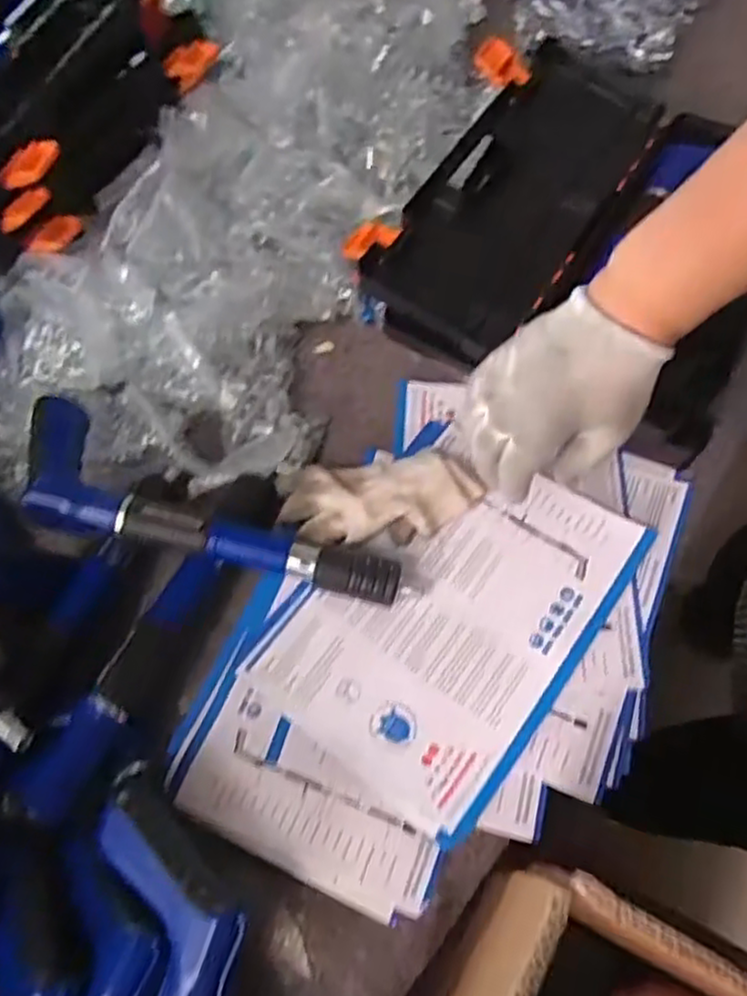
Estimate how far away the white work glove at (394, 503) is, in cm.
53.6
